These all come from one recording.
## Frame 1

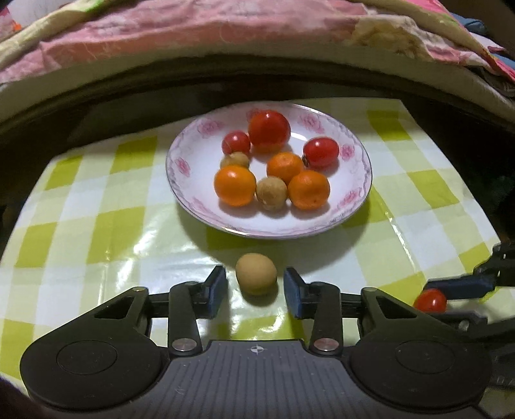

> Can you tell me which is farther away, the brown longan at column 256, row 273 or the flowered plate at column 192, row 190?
the flowered plate
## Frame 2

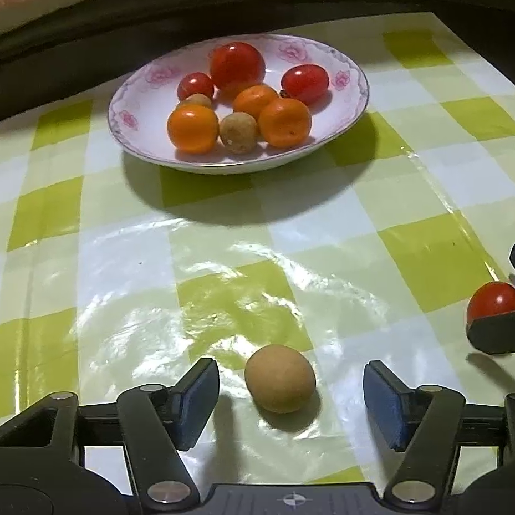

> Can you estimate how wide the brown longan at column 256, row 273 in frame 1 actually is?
0.027 meters
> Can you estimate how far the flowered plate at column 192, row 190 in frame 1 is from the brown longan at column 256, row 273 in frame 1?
0.091 meters
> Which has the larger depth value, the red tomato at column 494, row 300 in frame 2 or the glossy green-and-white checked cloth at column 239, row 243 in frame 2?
the glossy green-and-white checked cloth
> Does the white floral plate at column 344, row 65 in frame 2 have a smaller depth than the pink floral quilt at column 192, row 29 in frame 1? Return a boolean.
false
